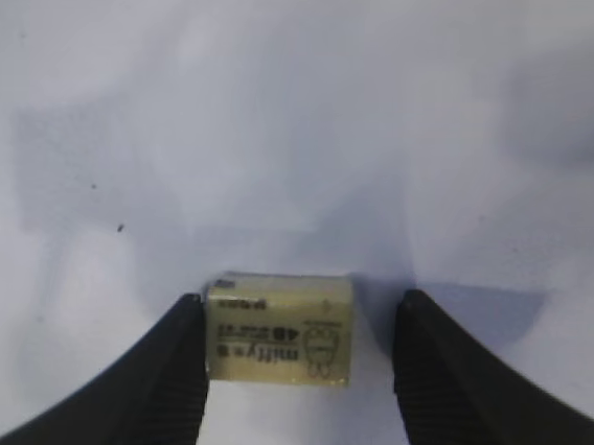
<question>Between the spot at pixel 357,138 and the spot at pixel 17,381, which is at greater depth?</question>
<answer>The spot at pixel 17,381</answer>
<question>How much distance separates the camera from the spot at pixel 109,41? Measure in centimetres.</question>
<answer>Approx. 11.2 cm</answer>
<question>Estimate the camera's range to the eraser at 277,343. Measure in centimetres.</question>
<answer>Approx. 11.4 cm</answer>
